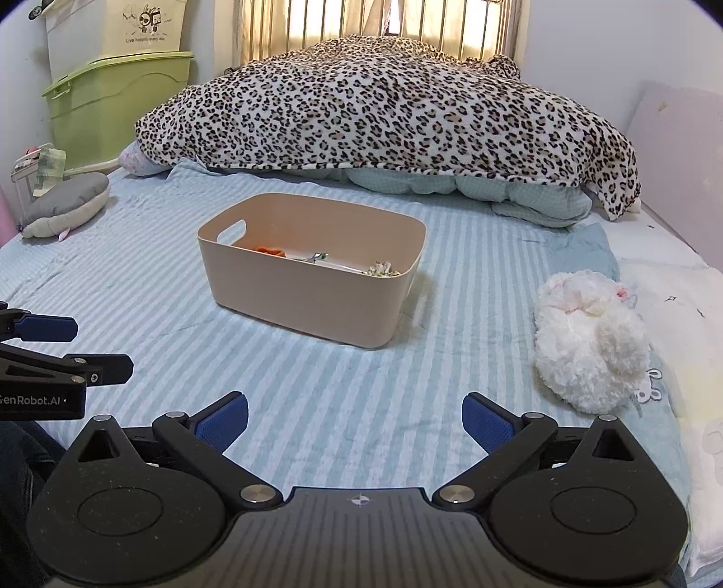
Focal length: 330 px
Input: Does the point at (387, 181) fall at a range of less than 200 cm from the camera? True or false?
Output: true
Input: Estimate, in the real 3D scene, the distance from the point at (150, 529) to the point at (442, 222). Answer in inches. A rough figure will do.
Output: 30 in
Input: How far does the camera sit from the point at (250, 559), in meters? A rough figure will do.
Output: It's about 0.04 m away.
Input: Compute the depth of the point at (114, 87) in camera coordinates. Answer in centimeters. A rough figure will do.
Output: Maybe 79 cm.
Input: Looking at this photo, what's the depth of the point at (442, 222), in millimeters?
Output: That's 734 mm.
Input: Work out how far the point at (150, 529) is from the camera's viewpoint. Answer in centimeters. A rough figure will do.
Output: 4 cm or so.
